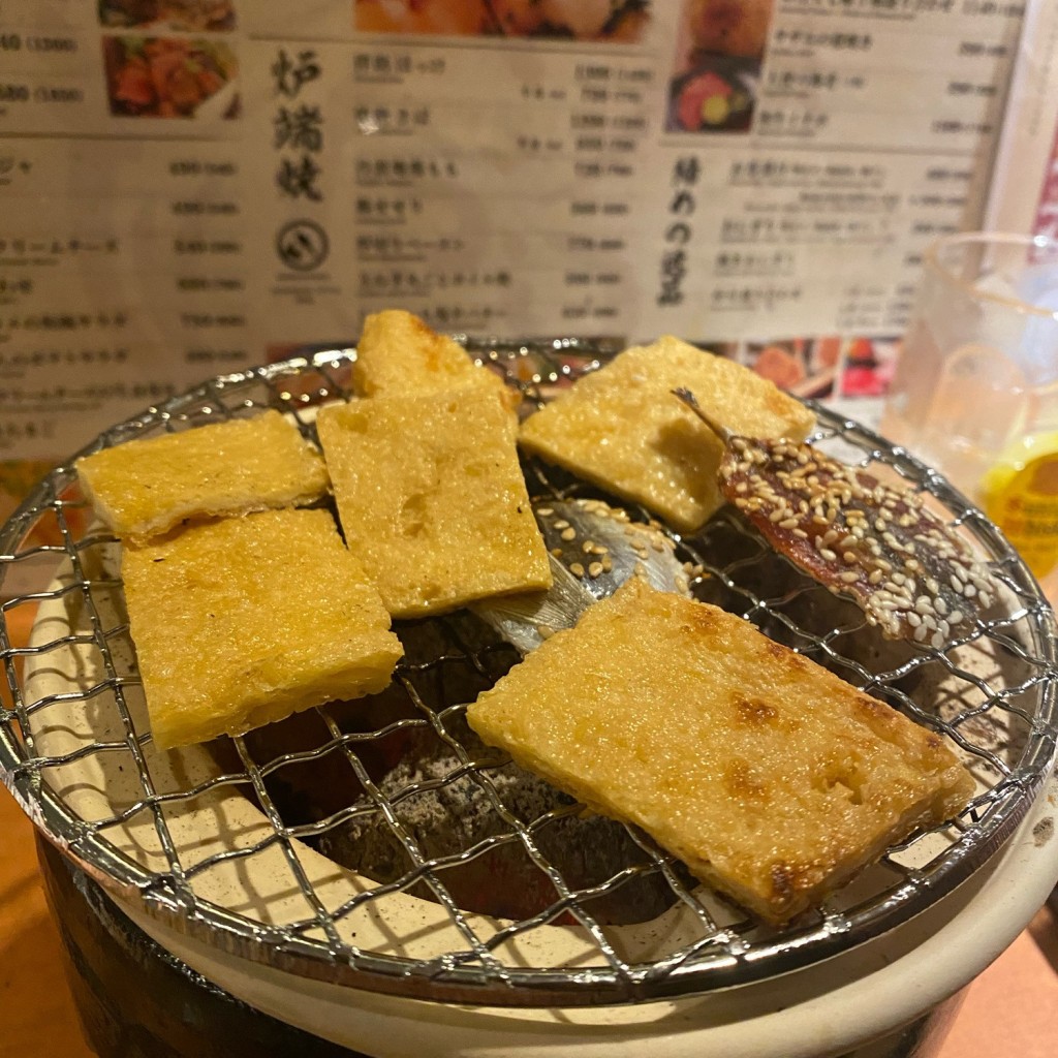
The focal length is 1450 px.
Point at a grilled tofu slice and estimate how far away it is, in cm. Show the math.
Location: (720, 746)
Edge pixels: (514, 670), (950, 818)
Size in the image = sqrt((950 - 514)**2 + (818 - 670)**2) = 460 px
Physical size ~ 6.8 cm
Depth = focal length * physical size / size in the image = 1450 * 6.8 / 460 = 21.4 cm
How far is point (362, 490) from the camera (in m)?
0.255
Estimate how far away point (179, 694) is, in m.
0.217
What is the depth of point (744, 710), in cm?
21.9
